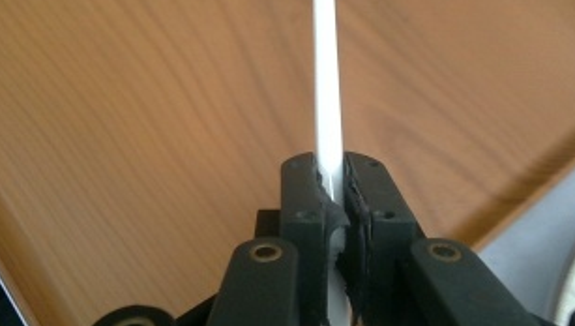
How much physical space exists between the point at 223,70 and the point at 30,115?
7.8 cm

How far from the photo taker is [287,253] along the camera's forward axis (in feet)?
0.23

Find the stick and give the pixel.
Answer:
(326, 81)

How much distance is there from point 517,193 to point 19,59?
0.669 ft

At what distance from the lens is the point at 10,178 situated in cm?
15.7

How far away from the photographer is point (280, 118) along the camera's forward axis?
16.0 cm

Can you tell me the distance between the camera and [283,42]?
0.17m

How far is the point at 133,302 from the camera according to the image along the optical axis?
0.15 metres

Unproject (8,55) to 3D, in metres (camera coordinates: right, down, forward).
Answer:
(-0.114, -0.044, 0.168)

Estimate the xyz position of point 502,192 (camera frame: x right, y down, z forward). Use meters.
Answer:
(0.082, 0.011, 0.153)

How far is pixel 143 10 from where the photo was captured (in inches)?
6.74

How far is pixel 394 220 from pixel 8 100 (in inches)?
6.38

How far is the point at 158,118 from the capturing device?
161mm

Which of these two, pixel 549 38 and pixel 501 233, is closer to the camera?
pixel 501 233

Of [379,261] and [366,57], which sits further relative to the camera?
[366,57]

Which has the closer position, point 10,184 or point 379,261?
point 379,261

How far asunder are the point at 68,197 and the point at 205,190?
52 millimetres

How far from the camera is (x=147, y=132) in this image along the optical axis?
6.28 inches
